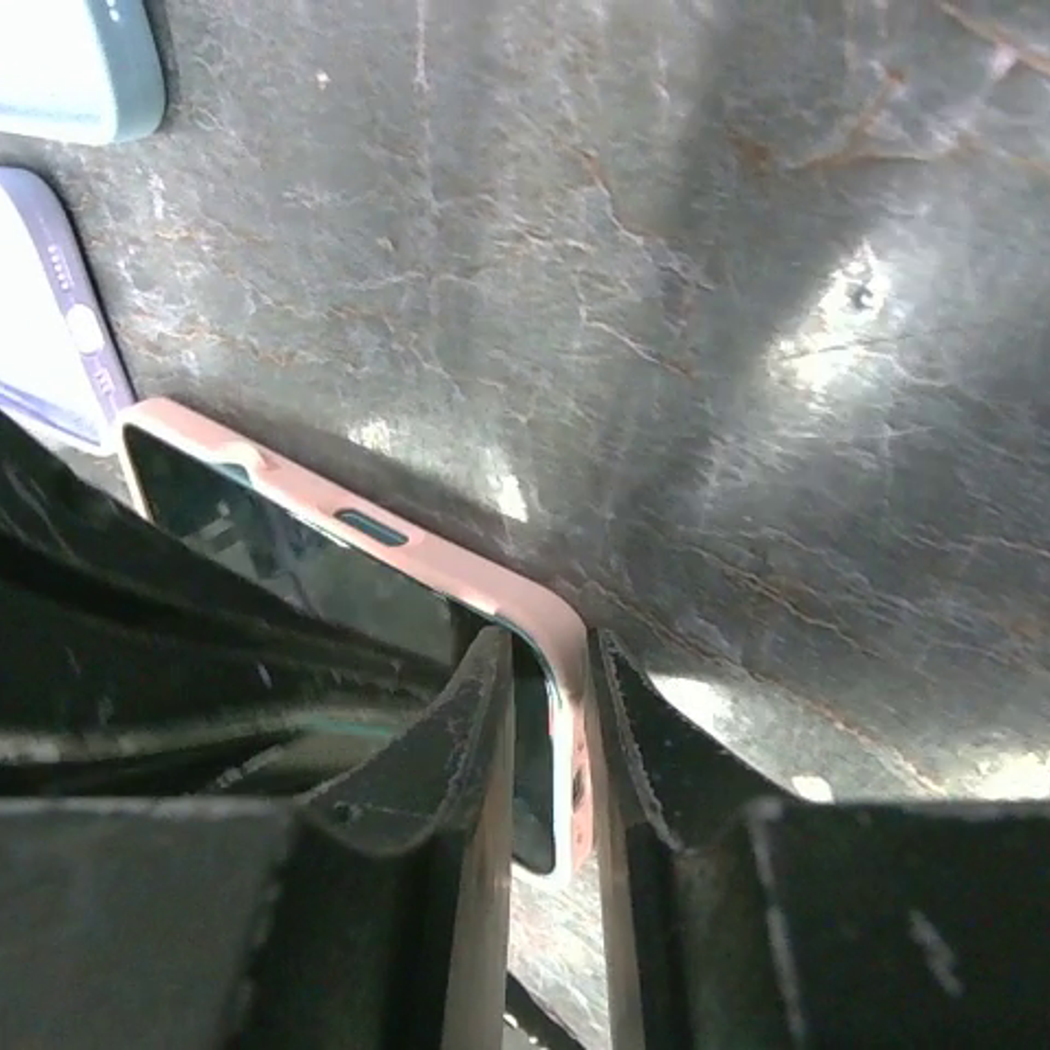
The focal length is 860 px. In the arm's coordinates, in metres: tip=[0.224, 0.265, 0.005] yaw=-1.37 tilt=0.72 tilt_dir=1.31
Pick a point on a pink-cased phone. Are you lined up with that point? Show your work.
Pink-cased phone: at (445, 567)
Spot straight below the gripper: (557, 646)
Gap right in the image: about -0.025 m
Gap up in the image: about 0.006 m
Image right, in the arm's axes = (cos(yaw), sin(yaw)) = (cos(-1.37), sin(-1.37)) = (0.199, -0.980)
Image up, in the arm's axes = (-sin(yaw), cos(yaw)) = (0.980, 0.199)
Move = gap right * image right + gap up * image up = -0.025 * (0.199, -0.980) + 0.006 * (0.980, 0.199) = (0.001, 0.026) m
New position = tip + move = (0.224, 0.265) + (0.001, 0.026) = (0.225, 0.291) m
Length of the move = sqrt(0.001^2 + 0.026^2) = 0.026 m
Lined up (within 0.02 m)? 0.026 >= 0.02, so no
